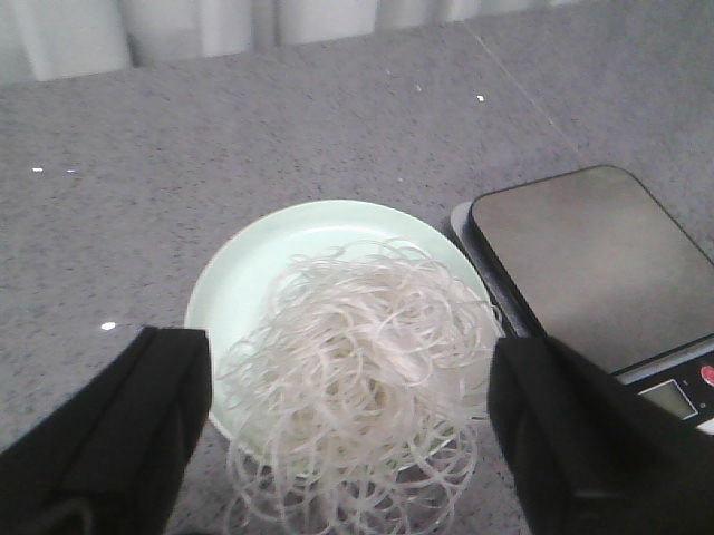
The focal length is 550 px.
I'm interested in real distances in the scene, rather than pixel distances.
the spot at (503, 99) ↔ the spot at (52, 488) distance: 51.0cm
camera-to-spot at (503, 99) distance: 51.7cm
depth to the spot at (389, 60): 54.4cm
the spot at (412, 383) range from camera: 26.3cm
